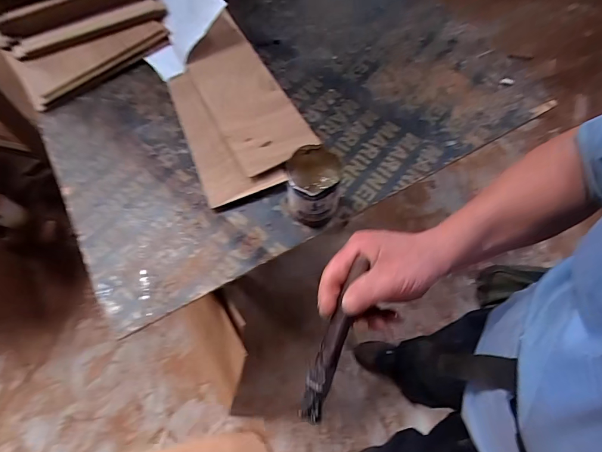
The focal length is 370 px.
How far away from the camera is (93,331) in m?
1.268

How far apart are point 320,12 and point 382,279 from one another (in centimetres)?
74.9

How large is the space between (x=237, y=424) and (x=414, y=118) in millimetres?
1044

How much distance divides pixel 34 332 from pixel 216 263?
1088 mm

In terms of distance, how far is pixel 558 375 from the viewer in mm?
277

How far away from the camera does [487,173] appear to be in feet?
5.172

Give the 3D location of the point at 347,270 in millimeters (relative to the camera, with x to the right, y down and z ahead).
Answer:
(40, 38, 320)

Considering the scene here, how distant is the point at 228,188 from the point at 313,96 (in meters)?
0.271

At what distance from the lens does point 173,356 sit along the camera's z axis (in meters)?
1.243

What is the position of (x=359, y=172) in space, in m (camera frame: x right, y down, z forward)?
(0.106, -0.098, 0.674)

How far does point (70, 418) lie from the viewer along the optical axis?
3.829 ft

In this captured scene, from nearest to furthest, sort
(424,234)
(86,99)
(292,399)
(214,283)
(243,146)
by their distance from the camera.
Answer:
1. (424,234)
2. (214,283)
3. (243,146)
4. (86,99)
5. (292,399)

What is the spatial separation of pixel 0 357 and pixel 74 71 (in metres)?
1.043

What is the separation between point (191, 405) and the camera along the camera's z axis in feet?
3.885

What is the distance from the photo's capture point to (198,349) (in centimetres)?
120.3

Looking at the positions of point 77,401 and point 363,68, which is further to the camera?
point 77,401

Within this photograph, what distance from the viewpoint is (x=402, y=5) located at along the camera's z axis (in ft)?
2.846

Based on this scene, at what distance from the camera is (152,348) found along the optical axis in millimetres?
1247

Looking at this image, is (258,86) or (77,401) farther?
(77,401)

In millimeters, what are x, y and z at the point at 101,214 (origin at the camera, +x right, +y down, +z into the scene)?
(-342, -20, 634)

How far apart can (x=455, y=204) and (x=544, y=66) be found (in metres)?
0.946

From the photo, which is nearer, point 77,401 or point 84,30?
point 84,30

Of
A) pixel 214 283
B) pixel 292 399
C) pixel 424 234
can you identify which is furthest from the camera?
pixel 292 399
